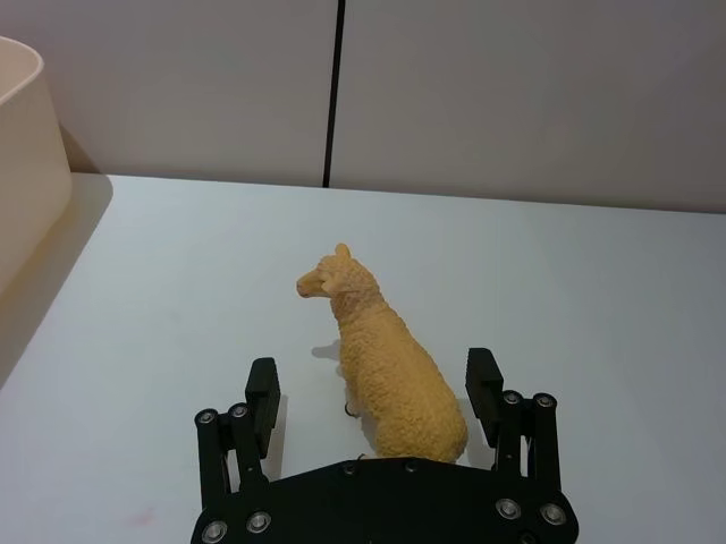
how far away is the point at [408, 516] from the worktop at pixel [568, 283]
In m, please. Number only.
0.234

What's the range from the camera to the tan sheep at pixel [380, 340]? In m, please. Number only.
0.154

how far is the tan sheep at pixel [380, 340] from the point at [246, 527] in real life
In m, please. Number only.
0.071

